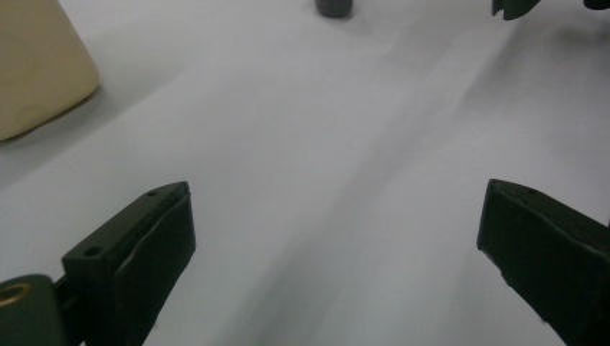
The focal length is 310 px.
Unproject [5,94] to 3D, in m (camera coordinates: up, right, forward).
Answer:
(0.042, -0.161, 0.166)

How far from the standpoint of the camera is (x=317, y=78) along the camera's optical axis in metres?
0.233

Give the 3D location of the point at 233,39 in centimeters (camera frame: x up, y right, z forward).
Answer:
(11.0, -5.9, 25.6)

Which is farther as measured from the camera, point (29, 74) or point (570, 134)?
point (570, 134)

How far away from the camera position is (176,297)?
141mm

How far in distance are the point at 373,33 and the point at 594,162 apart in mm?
185

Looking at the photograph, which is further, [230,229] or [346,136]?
[346,136]

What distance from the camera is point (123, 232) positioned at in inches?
2.54

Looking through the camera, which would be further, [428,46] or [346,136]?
[428,46]

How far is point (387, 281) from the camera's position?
15.0 centimetres

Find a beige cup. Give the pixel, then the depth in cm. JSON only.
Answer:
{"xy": [36, 65], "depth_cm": 17.0}

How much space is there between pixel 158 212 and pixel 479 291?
0.148m

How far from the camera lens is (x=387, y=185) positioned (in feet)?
0.596

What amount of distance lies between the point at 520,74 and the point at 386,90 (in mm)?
115

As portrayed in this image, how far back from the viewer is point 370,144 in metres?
0.198

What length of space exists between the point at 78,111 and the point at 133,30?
94 mm

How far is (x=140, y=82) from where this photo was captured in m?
0.221

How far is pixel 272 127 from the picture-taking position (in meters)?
0.202
